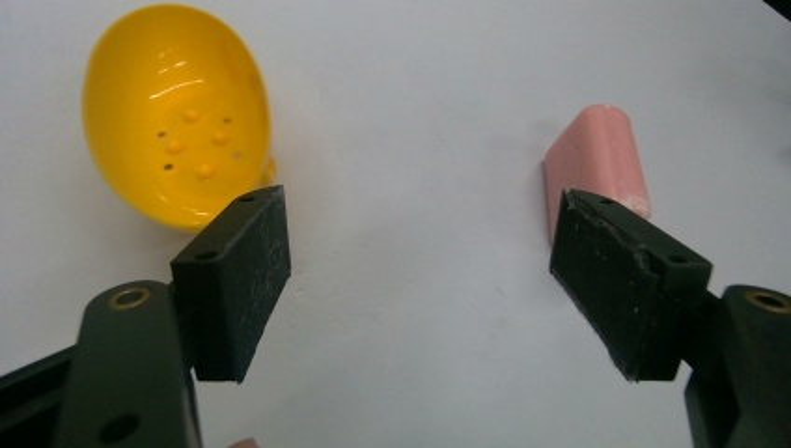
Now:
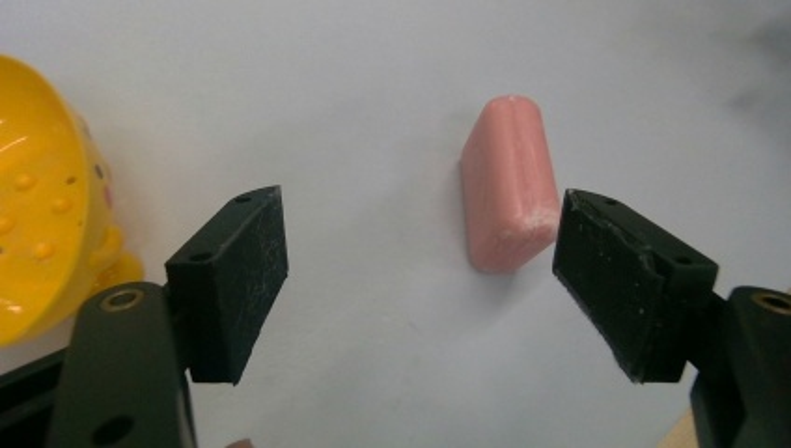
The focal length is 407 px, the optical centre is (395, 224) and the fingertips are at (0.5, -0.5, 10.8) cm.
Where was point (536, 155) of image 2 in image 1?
[627, 153]
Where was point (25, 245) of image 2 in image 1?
[191, 165]
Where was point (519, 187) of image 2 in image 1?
[614, 177]
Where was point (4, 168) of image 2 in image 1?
[178, 102]
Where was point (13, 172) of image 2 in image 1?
[184, 106]
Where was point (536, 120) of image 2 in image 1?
[627, 126]
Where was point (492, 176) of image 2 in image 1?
[587, 167]
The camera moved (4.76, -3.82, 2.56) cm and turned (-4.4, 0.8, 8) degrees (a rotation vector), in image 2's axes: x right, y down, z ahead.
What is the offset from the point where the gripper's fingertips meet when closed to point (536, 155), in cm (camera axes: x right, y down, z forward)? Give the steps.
Match in image 1: (627, 153)
Lens distortion: small
Corrected for the turn = (627, 153) rotated by (4.4, -0.8, -8) degrees = (610, 89)
Shift in x = 610 - 536 = 74 px
Pixels from centre = 610 - 395 = 215 px
Depth = (focal length * move right - pixels from centre * move ahead) / shift = (407 * 4.76 - 215 * 2.56) / 74 = (1937.32 - 550.4) / 74 = 1386.92 / 74 = 18.7 cm
Right of the camera = (x - centre x) * depth / focal length = (536 - 395) * 18.7 / 407 = 6.5 cm
Down from the camera = (y - centre y) * depth / focal length = (155 - 224) * 18.7 / 407 = -3.2 cm
From the fingertips = (right, down, depth) - fingertips = (6.5, -3.2, 18.7) - (0.5, -0.5, 10.8) = (6.0, -2.7, 7.9) cm
Between the fingers? no
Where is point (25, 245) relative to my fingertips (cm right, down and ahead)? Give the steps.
Match in image 1: (191, 165)
Lens distortion: small
Corrected for the turn = (191, 165) rotated by (4.4, -0.8, -8) degrees = (173, 162)
Shift in x = 173 - 25 = 148 px
Pixels from centre = 173 - 395 = -222 px
Depth = (focal length * move right - pixels from centre * move ahead) / shift = (407 * 4.76 - (-222) * 2.56) / 148 = (1937.32 - (-568.32)) / 148 = 2505.64 / 148 = 16.9 cm
Right of the camera ≈ -15.6 cm
Down from the camera ≈ 0.9 cm
From the fingertips = (right, down, depth) - fingertips = (-15.6, 0.9, 16.9) - (0.5, -0.5, 10.8) = (-16.1, 1.4, 6.1) cm
Between the fingers? no
